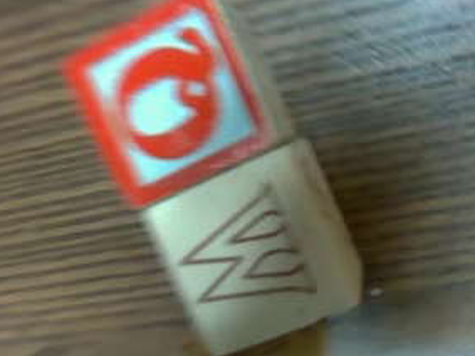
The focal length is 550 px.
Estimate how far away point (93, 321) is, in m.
0.140
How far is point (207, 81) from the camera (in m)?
0.091
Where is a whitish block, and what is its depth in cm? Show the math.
Position in the image: (249, 232)
Opposite edges: (223, 174), (292, 329)
Size in the image = √((292 − 223)² + (329 − 174)²) = 170 px
Actual size ≈ 3.0 cm
Depth = focal length × actual size / size in the image = 550 × 3.0 / 170 = 9.7 cm
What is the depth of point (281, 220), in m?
0.093
